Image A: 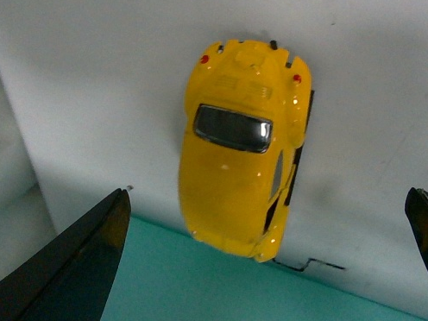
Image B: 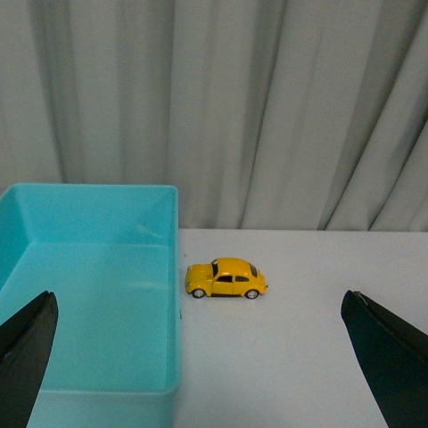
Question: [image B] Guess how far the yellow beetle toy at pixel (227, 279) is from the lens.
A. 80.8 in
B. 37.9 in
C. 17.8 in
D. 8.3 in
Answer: C

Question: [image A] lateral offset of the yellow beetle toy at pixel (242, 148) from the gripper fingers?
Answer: left by 0.2 in

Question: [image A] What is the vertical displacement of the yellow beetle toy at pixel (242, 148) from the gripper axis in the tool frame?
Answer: up by 0.4 in

